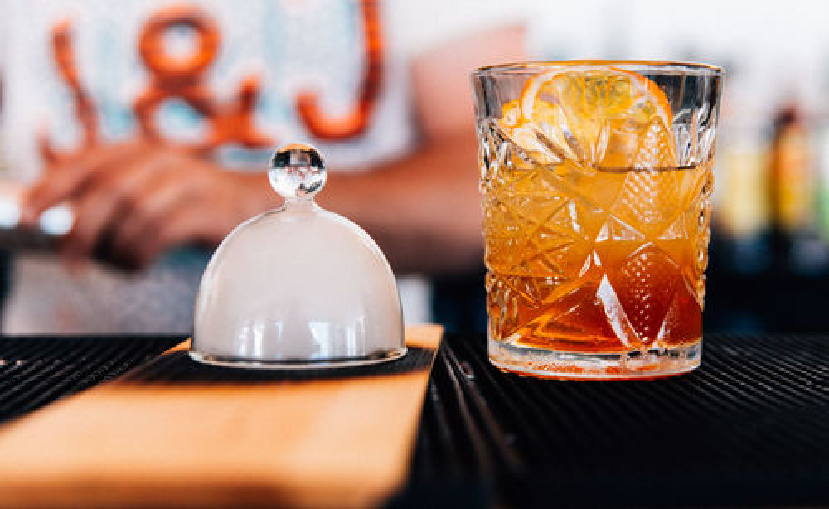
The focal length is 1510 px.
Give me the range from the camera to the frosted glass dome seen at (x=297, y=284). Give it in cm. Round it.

The camera is 49 centimeters from the frosted glass dome seen at (x=297, y=284).

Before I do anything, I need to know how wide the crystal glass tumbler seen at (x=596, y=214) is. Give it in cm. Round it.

That'd be about 8 centimeters.

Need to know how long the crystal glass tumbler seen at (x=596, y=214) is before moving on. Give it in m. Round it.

around 0.11 meters

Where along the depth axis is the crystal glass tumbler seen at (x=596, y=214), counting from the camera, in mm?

The crystal glass tumbler seen at (x=596, y=214) sits about 509 millimeters away.

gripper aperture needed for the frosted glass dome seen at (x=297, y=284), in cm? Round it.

About 7 centimeters across.

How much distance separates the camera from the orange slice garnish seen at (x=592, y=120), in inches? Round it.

The orange slice garnish seen at (x=592, y=120) sits about 20 inches away.

